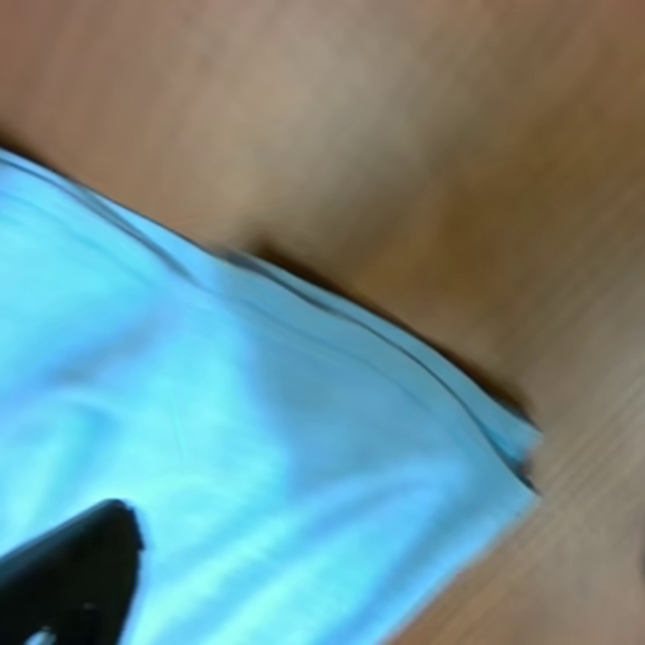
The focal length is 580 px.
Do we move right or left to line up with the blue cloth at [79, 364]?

left

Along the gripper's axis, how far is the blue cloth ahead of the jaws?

3.4 in

